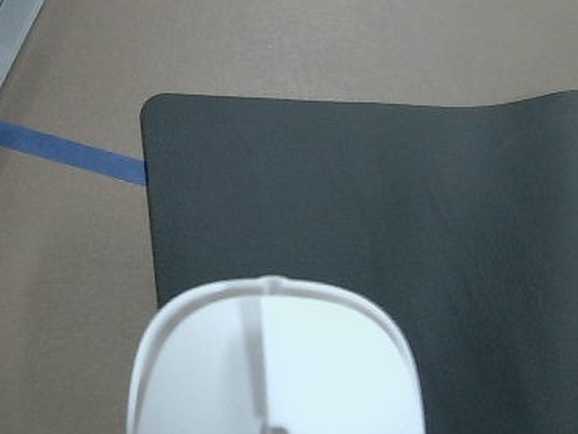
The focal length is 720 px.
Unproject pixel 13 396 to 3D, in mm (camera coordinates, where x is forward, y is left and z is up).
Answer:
(217, 85, -55)

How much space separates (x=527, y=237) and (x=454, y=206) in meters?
0.03

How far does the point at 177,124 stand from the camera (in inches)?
11.05

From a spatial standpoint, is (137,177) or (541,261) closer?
(137,177)

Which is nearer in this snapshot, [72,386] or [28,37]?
[72,386]

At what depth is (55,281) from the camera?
237 millimetres

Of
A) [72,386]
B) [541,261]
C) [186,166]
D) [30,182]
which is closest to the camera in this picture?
[72,386]

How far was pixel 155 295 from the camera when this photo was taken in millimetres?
248

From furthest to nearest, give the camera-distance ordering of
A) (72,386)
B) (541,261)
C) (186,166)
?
(541,261) > (186,166) > (72,386)

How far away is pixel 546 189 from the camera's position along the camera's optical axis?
0.32 metres

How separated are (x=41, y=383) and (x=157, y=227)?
0.07m

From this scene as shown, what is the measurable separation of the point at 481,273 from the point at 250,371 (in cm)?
17.1

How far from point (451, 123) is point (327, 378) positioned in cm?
20.2

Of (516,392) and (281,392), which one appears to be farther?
(516,392)

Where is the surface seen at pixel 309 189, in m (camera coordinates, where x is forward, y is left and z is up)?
(0.288, -0.008, 0.011)

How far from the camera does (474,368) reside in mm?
275

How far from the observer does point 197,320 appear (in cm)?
15.8

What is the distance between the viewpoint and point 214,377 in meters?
0.15

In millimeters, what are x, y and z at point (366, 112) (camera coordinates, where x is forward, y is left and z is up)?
(318, -34, 46)

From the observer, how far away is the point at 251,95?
30.2cm

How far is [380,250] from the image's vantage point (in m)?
0.29

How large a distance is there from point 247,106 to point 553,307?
0.15 meters

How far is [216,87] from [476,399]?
6.14 inches
